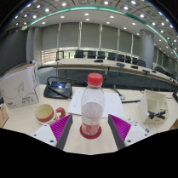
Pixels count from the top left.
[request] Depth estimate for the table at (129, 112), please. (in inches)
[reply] 14.2in.
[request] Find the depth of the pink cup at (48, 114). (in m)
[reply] 0.219m.
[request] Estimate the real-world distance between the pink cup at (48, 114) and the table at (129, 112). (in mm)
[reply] 400mm.
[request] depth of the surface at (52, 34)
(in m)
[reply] 3.321m.
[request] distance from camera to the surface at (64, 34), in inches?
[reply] 138.1in.
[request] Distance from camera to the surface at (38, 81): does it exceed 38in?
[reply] Nope.
